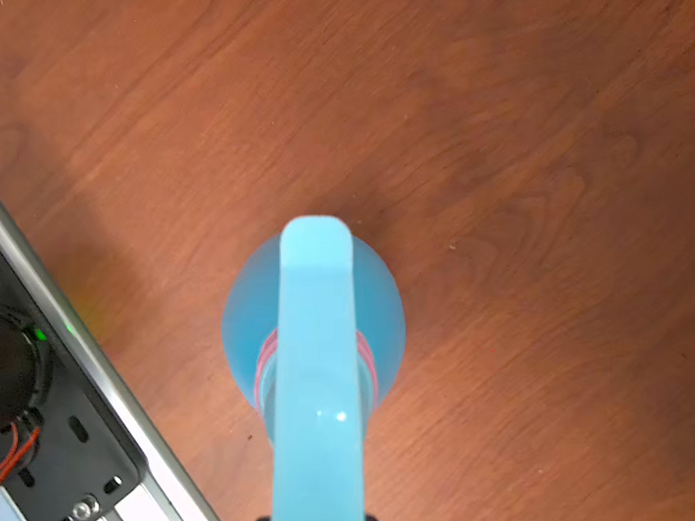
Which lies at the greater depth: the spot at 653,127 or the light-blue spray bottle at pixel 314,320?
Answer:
the spot at 653,127
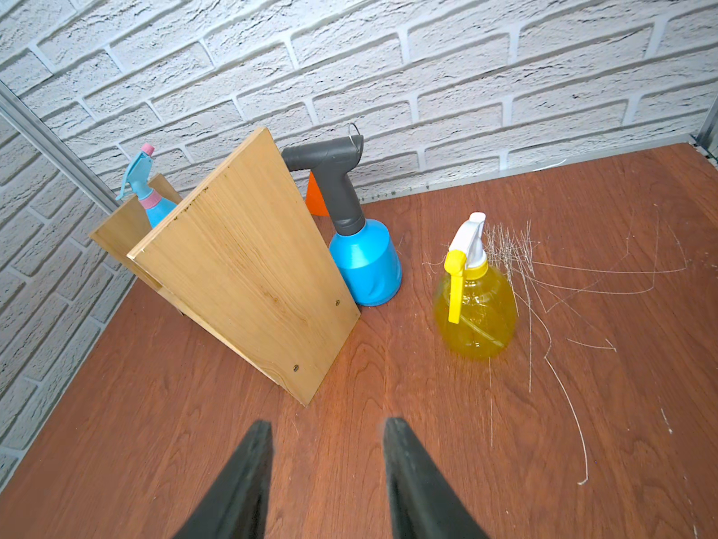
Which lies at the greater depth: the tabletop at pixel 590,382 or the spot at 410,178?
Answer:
the spot at 410,178
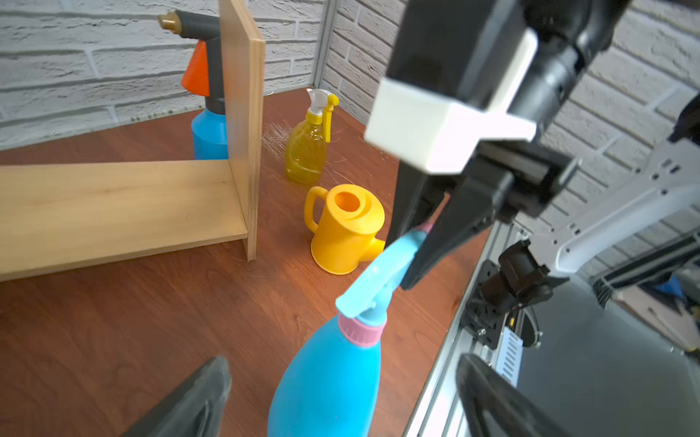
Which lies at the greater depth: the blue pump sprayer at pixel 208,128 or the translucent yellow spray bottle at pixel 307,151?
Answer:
the translucent yellow spray bottle
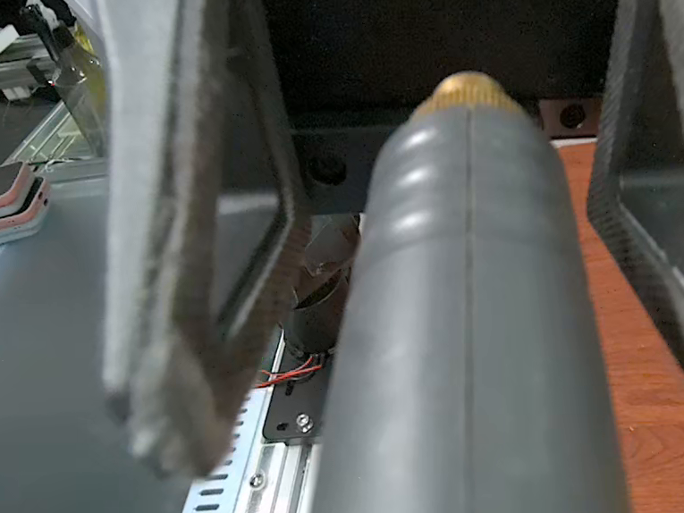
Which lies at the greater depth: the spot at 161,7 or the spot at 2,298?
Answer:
the spot at 2,298
